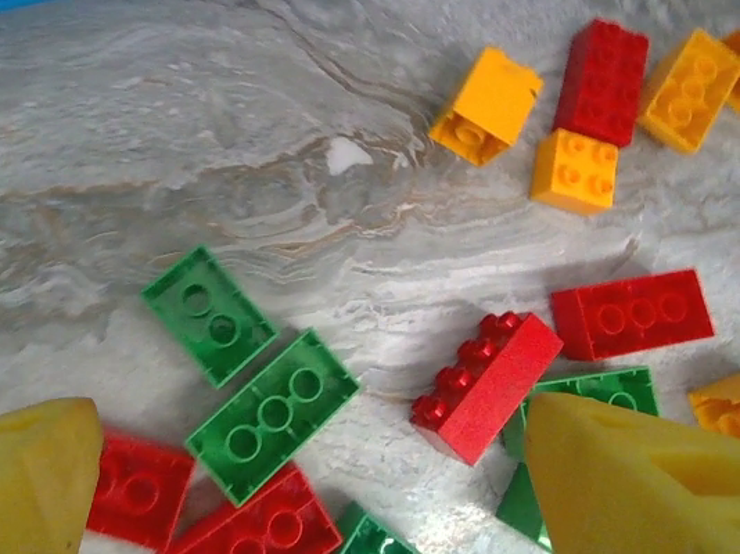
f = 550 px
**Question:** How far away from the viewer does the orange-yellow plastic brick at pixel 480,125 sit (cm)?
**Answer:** The camera is 23.8 cm from the orange-yellow plastic brick at pixel 480,125.

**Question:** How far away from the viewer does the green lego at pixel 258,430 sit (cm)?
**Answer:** The camera is 21.1 cm from the green lego at pixel 258,430.

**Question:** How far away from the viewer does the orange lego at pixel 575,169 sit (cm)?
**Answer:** The camera is 25.0 cm from the orange lego at pixel 575,169.

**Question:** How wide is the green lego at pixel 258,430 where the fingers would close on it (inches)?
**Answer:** The green lego at pixel 258,430: about 1.2 in.

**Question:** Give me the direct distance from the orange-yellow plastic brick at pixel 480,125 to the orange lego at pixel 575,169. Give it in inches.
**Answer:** I get 2.1 in.

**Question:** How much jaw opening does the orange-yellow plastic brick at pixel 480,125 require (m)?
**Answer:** Probably around 0.032 m.

